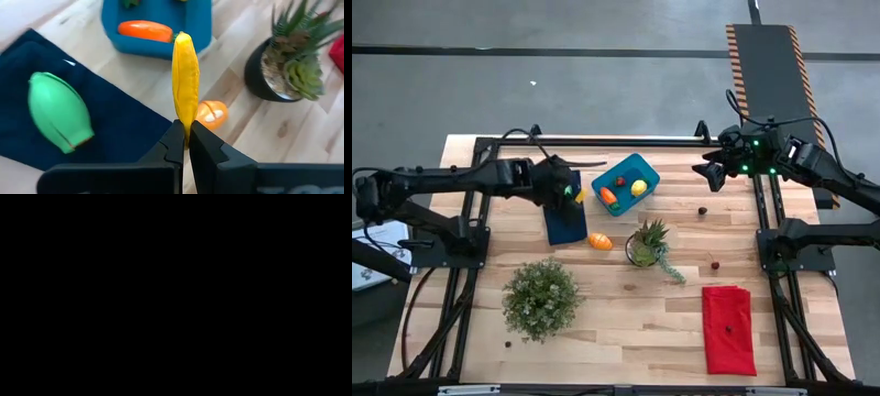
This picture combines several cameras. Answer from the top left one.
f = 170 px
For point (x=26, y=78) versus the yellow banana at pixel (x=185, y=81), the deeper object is point (x=26, y=78).
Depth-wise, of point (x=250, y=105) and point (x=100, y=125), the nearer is point (x=100, y=125).
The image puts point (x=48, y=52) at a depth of 21.1 cm.
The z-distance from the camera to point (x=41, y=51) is 20.8 cm.
